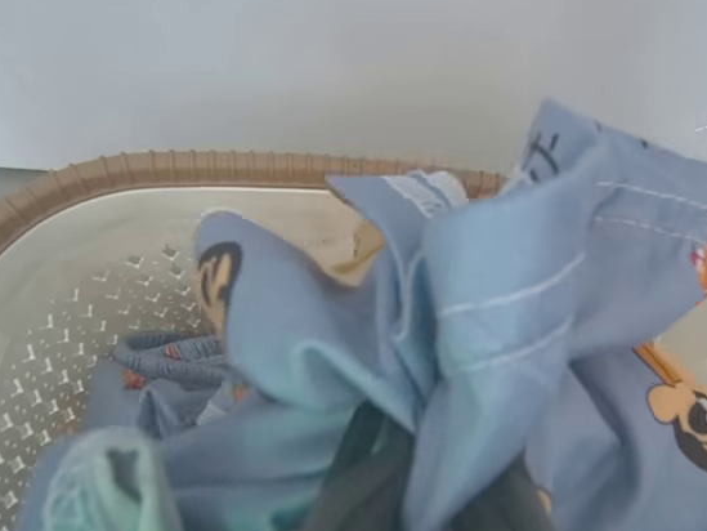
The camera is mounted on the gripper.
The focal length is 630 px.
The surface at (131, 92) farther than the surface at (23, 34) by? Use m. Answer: 0.036
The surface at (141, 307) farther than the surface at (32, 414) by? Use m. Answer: 0.037
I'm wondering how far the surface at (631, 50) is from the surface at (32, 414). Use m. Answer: 0.265
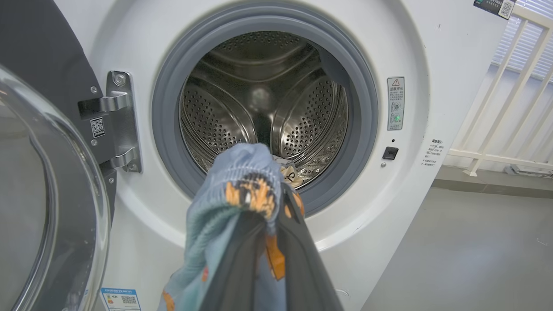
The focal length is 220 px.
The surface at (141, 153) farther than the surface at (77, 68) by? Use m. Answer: 0.110
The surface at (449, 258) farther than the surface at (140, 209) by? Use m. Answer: 0.448
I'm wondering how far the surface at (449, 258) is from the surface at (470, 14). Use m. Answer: 0.859
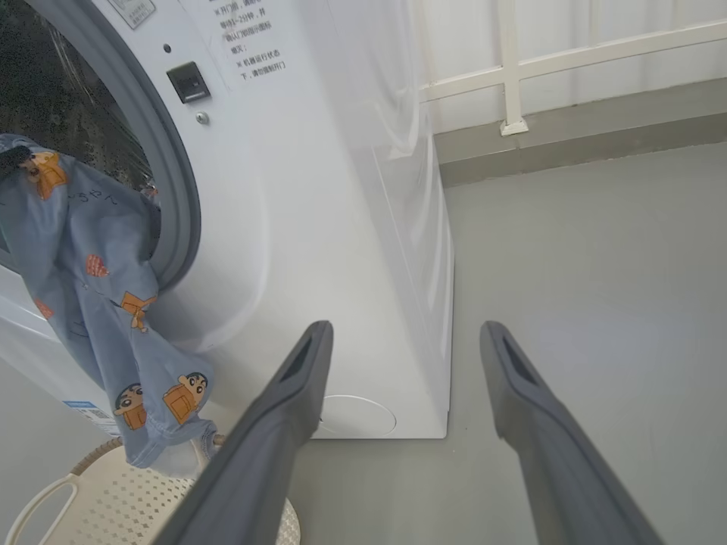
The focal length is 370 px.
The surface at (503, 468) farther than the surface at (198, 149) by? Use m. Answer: 0.142
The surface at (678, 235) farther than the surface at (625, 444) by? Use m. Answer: 0.195
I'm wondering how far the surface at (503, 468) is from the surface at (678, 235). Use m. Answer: 0.505
